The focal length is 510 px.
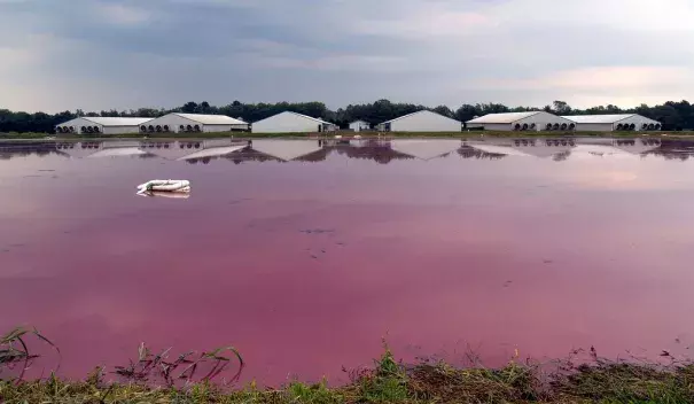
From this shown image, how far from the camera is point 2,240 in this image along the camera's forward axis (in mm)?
10180

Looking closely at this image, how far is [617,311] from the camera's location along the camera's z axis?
646cm

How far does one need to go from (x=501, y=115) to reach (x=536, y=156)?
36.7 m

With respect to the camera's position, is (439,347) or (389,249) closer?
(439,347)

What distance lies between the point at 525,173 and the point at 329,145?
66.5 ft

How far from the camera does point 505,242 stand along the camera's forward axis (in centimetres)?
963

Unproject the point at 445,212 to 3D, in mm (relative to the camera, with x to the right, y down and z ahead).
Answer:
(2368, 262, 12359)

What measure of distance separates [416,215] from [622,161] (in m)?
17.3

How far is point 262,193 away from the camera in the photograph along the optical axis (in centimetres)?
1565

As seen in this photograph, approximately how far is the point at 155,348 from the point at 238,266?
2.88 m

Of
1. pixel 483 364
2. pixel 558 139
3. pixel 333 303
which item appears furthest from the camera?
pixel 558 139

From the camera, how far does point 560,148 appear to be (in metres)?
33.6

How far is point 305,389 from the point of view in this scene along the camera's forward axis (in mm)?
4395

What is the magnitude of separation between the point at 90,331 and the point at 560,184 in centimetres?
1493

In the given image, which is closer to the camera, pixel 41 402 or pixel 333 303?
pixel 41 402

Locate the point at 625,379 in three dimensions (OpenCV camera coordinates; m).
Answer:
(2.49, 1.58, 4.60)

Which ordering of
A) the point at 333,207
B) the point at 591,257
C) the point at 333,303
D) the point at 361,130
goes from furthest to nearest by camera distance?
the point at 361,130 → the point at 333,207 → the point at 591,257 → the point at 333,303

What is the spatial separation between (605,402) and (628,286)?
148 inches

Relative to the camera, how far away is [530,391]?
444 centimetres

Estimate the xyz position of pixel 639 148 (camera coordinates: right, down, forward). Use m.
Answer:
(18.91, -3.45, 33.28)

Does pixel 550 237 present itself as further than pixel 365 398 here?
Yes

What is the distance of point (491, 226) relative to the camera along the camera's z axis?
35.8 feet

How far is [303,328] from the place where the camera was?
20.0 ft
